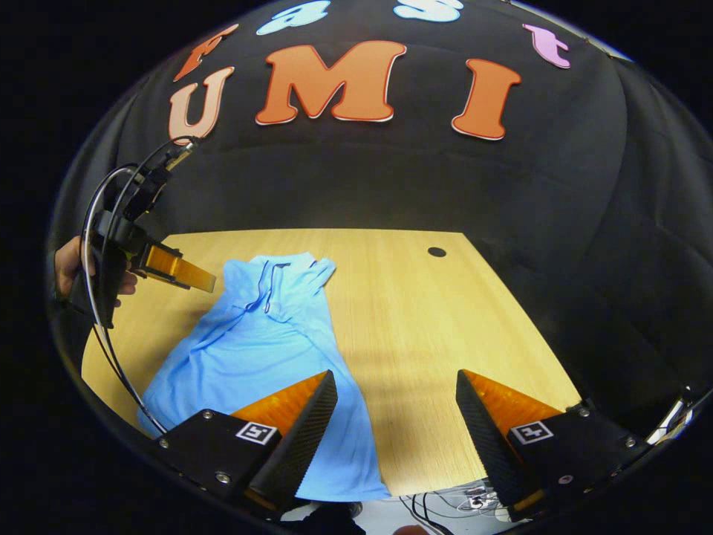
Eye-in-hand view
The distance of the surface at x=587, y=277 from the surface at x=268, y=424 is about 33.7 inches.
Judging by eye, the surface at x=587, y=277 is 18.8 inches from the camera.
The surface at x=268, y=424 has a depth from the camera of 3.1 inches.
The depth of the surface at x=485, y=328 is 14.5 inches.
In camera coordinates, the surface at x=561, y=302 has a depth of 23.0 inches.
Straight-line distance, the surface at x=451, y=330 to the surface at x=561, y=302: 22.6 inches.
From the viewpoint of this photo, the surface at x=451, y=330 is 14.7 inches away.
Measured from the camera, the surface at x=476, y=269 is 21.3 inches away.
